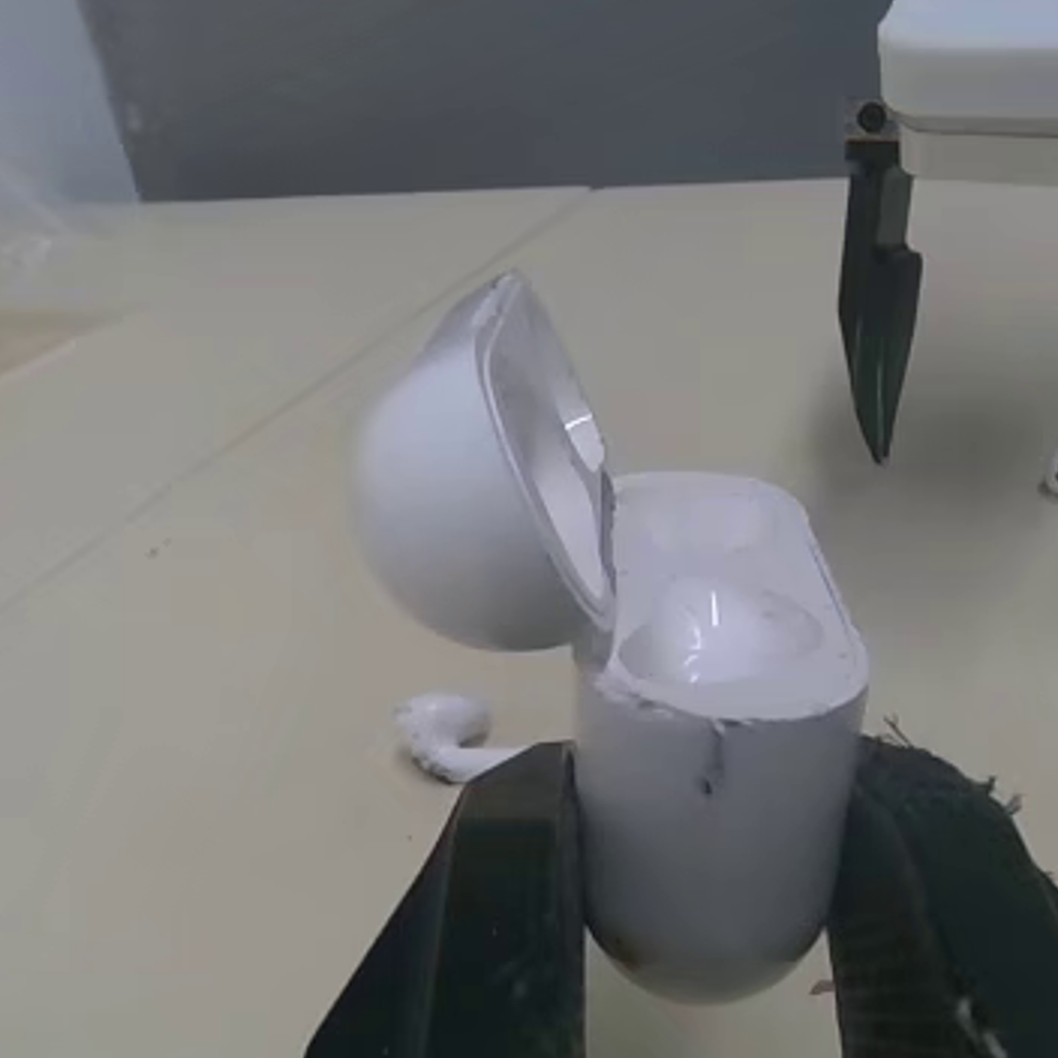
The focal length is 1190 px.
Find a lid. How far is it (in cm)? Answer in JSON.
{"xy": [470, 464], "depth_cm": 7.6}
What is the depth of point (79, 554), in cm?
32.2
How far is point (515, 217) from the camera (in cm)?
55.8
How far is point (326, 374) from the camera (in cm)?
41.4
